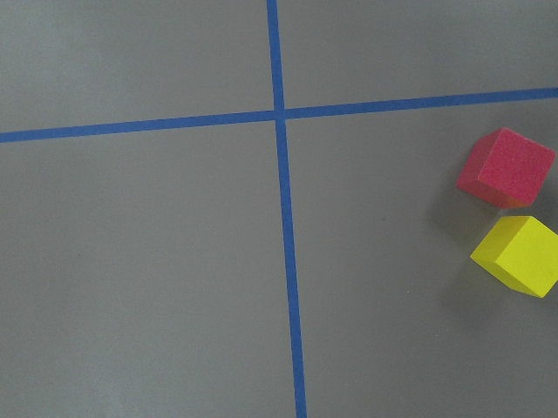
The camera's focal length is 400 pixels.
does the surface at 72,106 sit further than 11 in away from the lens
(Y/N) Y
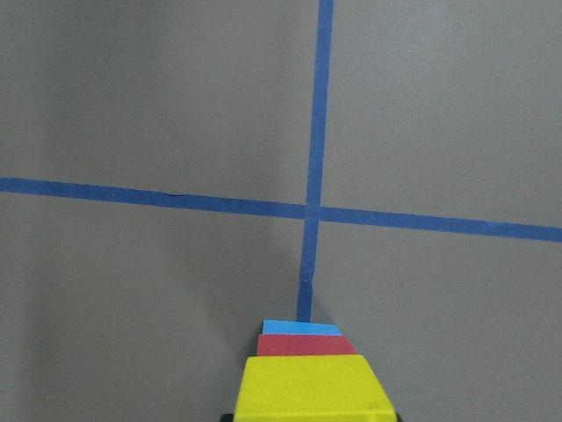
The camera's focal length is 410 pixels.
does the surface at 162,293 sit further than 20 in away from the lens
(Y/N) N
